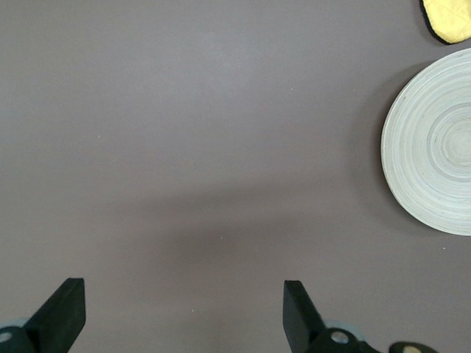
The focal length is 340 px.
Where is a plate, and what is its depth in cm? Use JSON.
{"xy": [433, 127], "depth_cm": 54.3}
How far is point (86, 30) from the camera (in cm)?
55.4
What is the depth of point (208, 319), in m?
0.609
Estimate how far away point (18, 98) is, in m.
0.573
